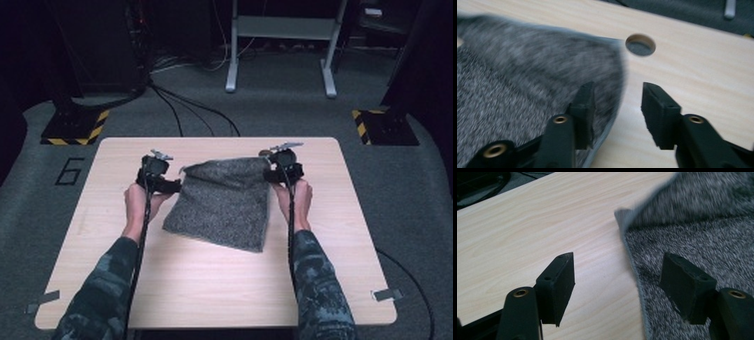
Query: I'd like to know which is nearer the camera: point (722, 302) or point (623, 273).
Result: Point (722, 302) is closest.
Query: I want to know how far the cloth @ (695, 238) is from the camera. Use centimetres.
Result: That's 19.1 centimeters.
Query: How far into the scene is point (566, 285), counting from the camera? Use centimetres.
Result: I'd say 8.8 centimeters.
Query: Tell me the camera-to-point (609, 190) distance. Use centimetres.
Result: Somewhere near 24.6 centimeters.
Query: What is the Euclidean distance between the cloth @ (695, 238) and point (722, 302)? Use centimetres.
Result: roughly 15.0 centimeters
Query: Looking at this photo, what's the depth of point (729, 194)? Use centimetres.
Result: The camera is 20.9 centimeters from point (729, 194).
